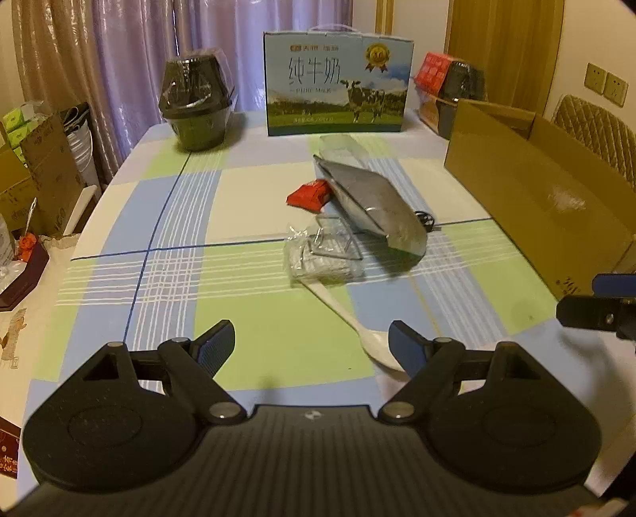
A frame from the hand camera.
The camera is separated from the milk carton case at (338,100) by 19.4 in.
Along the camera's viewing axis, the red wrapper at (310,195) is 14.2 in out.
The 3D distance between the milk carton case at (338,100) and the silver foil pouch at (374,207) comes to 12.3 in.
The extra depth of the checked bench at (167,223) over the spoon at (350,318) is 3.6 in.
Of point (154,324) and the silver foil pouch at (374,207), nearest the camera position is point (154,324).
Point (157,92) is at a depth of 45.1 in.
